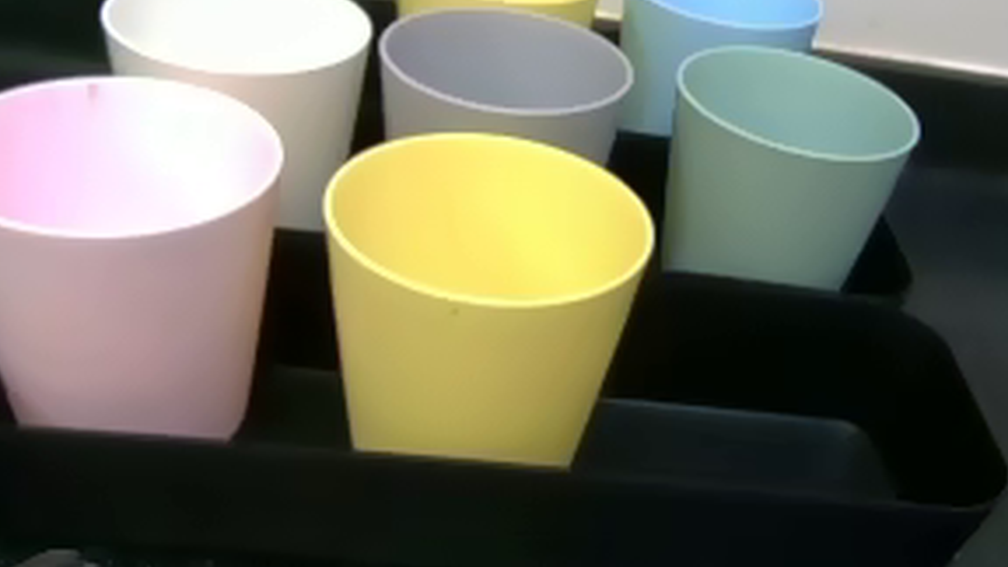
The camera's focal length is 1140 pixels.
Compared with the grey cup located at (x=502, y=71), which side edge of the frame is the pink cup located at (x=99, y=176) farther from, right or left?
Right.

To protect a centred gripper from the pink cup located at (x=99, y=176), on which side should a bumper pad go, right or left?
Left.

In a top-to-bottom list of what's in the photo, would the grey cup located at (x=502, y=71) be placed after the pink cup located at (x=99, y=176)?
No.

